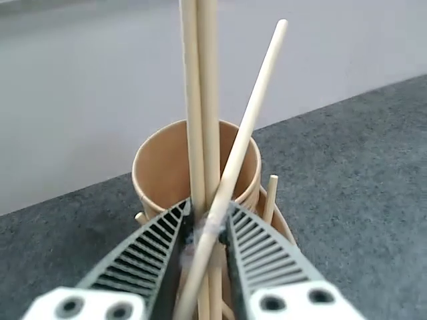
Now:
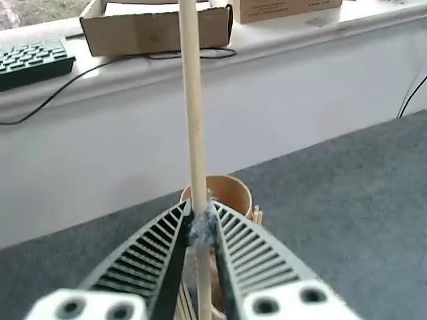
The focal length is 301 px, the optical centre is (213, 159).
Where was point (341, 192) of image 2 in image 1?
[375, 161]
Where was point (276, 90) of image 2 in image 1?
[288, 20]
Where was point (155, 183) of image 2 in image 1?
[127, 153]
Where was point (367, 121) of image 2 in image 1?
[402, 72]
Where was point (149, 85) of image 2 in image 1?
out of view
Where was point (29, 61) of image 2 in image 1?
out of view
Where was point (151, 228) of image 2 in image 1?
on the gripper
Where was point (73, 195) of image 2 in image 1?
[12, 168]
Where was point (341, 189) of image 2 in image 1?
[375, 157]
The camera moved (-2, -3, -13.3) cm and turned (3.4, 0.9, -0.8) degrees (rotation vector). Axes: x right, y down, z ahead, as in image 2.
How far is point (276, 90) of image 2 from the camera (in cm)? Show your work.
Match in image 1: (288, 20)
Lens distortion: small
With the camera's turn undone = (288, 20) rotated by (-3.4, -0.9, 0.8) degrees = (283, 43)
Disparity in y = 43 − 90 = -47 px
Pixels from centre = 43 − 159 = -116 px
Depth = (focal length × move down − pixels from centre × move ahead) ÷ disparity = (301 × (-3) − (-116) × (-13.3)) ÷ (-47) = (-903 − 1542.8) ÷ (-47) = -2445.8 ÷ (-47) = 52.0 cm
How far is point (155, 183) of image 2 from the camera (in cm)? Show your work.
Match in image 1: (127, 153)
Lens distortion: small
With the camera's turn undone = (127, 153) rotated by (-3.4, -0.9, 0.8) degrees = (122, 170)
Disparity in x = 122 − 155 = -33 px
Pixels from centre = 122 − 213 = -91 px
Depth = (focal length × move right − pixels from centre × move ahead) ÷ disparity = (301 × (-2) − (-91) × (-13.3)) ÷ (-33) = (-602 − 1210.3) ÷ (-33) = -1812.3 ÷ (-33) = 54.9 cm
